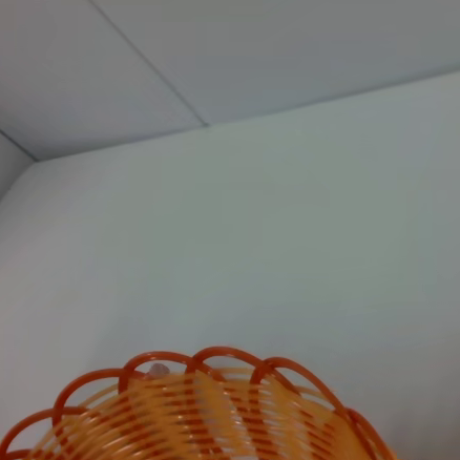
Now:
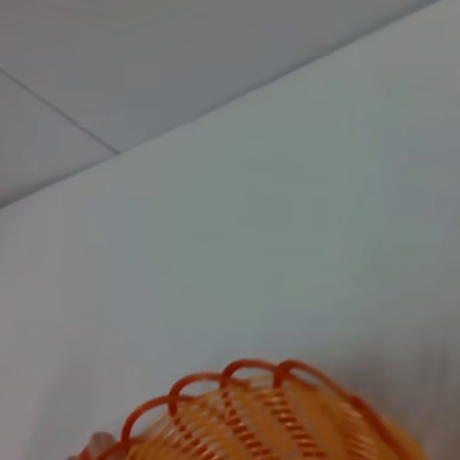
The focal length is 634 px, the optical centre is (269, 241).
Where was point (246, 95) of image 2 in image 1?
[332, 97]
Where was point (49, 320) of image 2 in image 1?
[120, 262]
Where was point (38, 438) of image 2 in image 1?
[97, 360]
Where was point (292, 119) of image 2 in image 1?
[370, 129]
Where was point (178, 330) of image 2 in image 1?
[235, 293]
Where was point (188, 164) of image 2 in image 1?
[268, 149]
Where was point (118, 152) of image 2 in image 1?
[206, 124]
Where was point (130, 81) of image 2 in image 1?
[231, 65]
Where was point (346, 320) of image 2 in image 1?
[385, 315]
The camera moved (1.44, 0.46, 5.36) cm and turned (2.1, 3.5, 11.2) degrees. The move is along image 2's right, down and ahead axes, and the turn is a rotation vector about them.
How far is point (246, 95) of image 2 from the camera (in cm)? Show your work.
Same point in image 1: (332, 97)
Lens distortion: small
Without the rotation = (332, 97) rotated by (-2.1, -3.5, -11.2) degrees = (266, 116)
Shift in y = 116 - 95 = 21 px
Pixels from centre = 116 - 241 = -125 px
Depth = (focal length * move down - pixels from centre * move ahead) / shift = (634 * 0.46 - (-125) * 5.36) / 21 = (291.64 - (-670)) / 21 = 961.64 / 21 = 45.8 cm
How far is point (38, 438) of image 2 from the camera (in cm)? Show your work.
Same point in image 1: (97, 360)
Lens distortion: small
Without the rotation = (97, 360) rotated by (-2.1, -3.5, -11.2) degrees = (83, 422)
Shift in x = 83 - 38 = 45 px
Pixels from centre = 83 - 269 = -186 px
Depth = (focal length * move right - pixels from centre * move ahead) / shift = (634 * 1.44 - (-186) * 5.36) / 45 = (912.96 - (-996.96)) / 45 = 1909.92 / 45 = 42.4 cm
